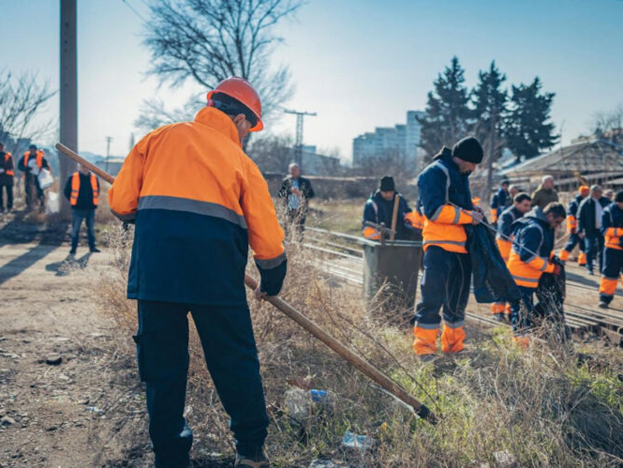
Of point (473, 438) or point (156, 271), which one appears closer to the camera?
point (156, 271)

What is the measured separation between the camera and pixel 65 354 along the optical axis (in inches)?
144

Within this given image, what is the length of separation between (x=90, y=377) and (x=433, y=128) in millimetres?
39061

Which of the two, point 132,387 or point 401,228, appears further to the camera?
point 401,228

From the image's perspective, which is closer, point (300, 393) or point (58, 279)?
point (300, 393)

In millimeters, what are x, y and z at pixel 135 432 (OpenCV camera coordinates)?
(-1041, 1176, 2699)

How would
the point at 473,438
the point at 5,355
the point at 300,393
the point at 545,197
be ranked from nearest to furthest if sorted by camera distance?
1. the point at 473,438
2. the point at 300,393
3. the point at 5,355
4. the point at 545,197

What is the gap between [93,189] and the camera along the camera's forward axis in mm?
8201

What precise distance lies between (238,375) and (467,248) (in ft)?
8.65

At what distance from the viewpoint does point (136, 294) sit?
2.06 m

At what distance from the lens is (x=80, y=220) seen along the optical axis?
26.7ft

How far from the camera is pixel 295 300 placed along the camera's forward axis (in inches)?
148

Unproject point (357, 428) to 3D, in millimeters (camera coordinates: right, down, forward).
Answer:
(277, 1164, 2696)

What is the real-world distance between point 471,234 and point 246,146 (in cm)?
1941

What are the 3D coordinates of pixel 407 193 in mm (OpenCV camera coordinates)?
(7382, -3076, 34210)

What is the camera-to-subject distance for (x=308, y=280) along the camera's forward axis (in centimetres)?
384

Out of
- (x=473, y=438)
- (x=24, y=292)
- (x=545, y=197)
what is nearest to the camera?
(x=473, y=438)

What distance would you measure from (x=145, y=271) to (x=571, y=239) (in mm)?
10661

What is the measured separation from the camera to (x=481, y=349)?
4233mm

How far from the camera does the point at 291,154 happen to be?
125ft

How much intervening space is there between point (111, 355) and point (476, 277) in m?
3.11

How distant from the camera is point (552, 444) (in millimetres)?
2303

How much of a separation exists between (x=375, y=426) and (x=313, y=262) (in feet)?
5.43
